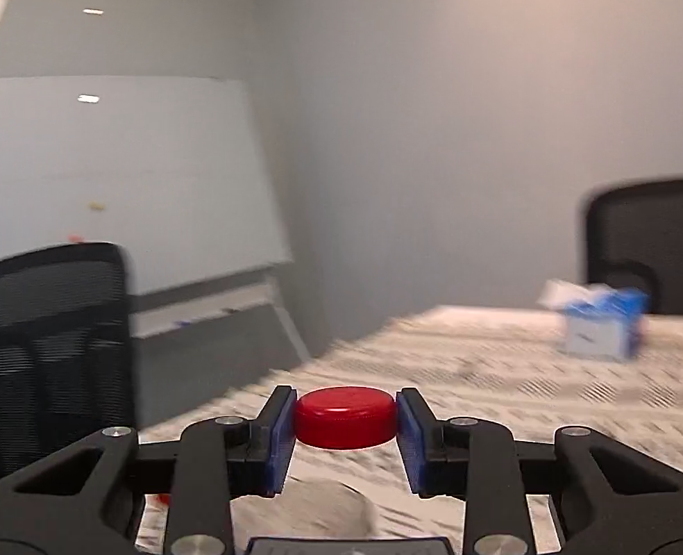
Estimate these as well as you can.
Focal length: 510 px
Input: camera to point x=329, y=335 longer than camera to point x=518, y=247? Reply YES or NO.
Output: YES
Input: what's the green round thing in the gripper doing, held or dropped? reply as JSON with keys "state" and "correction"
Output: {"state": "held", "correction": "the round object is red, not green"}
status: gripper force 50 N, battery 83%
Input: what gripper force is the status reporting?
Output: The reported gripper force is 50 N.
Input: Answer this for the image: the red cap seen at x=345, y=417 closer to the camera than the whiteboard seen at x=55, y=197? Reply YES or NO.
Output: YES
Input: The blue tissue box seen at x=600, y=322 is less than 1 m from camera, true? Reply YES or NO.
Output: YES
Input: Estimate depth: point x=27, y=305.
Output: ~1.01 m
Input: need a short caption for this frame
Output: Gripper holding red cap in meeting room
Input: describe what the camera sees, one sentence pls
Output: A gripper holds a round red object in front of a table with a patterned cloth and a tissue box, with black mesh chairs and a whiteboard around it.
